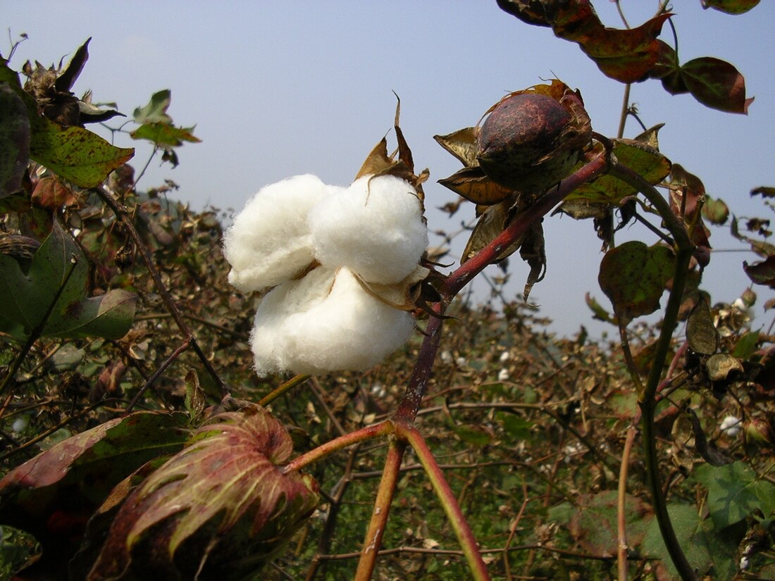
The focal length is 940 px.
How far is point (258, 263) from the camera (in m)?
0.329
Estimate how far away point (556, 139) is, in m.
0.305
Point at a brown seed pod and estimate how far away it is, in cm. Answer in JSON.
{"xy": [533, 139], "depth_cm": 30.0}
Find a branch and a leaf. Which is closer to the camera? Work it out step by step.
Branch: at (160, 284), depth ~ 45.2 cm
Leaf: at (633, 161), depth ~ 37.8 cm
Comparison: 37.8 < 45.2
Closer: leaf
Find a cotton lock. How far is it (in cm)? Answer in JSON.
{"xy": [326, 270], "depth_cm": 33.0}
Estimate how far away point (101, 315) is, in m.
0.426
